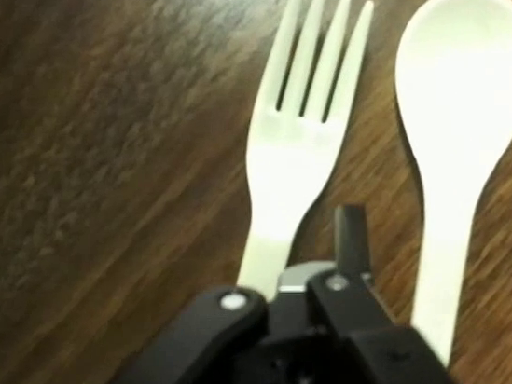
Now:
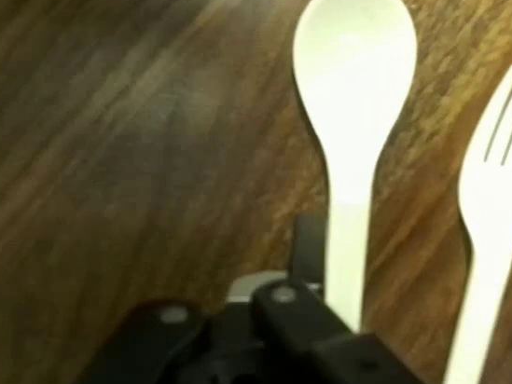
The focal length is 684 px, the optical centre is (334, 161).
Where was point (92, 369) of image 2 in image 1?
on the gripper
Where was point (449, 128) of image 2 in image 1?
[241, 67]
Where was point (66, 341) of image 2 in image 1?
out of view
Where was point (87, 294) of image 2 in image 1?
out of view
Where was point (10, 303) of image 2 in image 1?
out of view
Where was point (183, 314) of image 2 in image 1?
on the gripper
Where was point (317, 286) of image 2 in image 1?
on the gripper
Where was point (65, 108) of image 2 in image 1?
out of view
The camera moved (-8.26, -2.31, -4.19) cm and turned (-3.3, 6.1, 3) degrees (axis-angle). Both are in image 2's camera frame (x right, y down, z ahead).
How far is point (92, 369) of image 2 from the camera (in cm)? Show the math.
Same point in image 1: it moves with the camera, so can't triangulate
Depth by eye ≈ 10.0 cm
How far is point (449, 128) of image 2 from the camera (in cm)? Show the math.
Same point in image 1: (241, 67)
Lens distortion: small
Without the rotation = (241, 67) rotated by (3.3, -6.1, -3) degrees = (158, 31)
Parallax in x = 158 - 449 = -291 px
Pixels from centre = 158 - 334 = -176 px
Depth = (focal length · move right - pixels from centre · move ahead) / parallax = (684 · (-8.26) - (-176) · (-4.19)) / (-291) = (-5649.84 - 737.44) / (-291) = -6387.28 / (-291) = 21.9 cm
